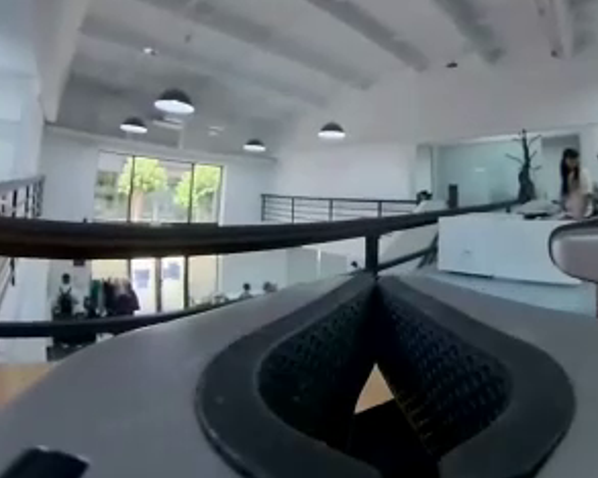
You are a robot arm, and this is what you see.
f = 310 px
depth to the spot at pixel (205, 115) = 6.49 m
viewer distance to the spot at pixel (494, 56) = 4.09 m
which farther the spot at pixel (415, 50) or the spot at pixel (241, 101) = the spot at pixel (241, 101)
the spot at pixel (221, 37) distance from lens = 4.35 m
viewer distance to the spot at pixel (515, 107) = 4.17 m
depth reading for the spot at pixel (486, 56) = 3.96 m
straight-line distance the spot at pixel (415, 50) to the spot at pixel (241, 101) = 4.06 m
